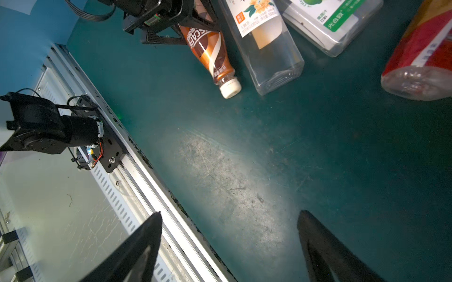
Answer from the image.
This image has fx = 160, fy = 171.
Q: Is the white flowered label at [252, 12] to your left, gripper-wise?
A: No
Q: For the TCP to reach the plastic bottle at [267, 48], what translation is needed in the TCP frame (cm)? Answer in a sentence.
A: The hand-frame displacement from the fingertips to the plastic bottle at [267, 48] is 5.7 cm right, 8.4 cm up and 17.6 cm forward.
Q: wrist cam says up or down from the tool axis for the white flowered label at [252, 12]? Answer in a sentence.
A: In the camera picture, the jaws need to travel toward the white flowered label at [252, 12] by going up.
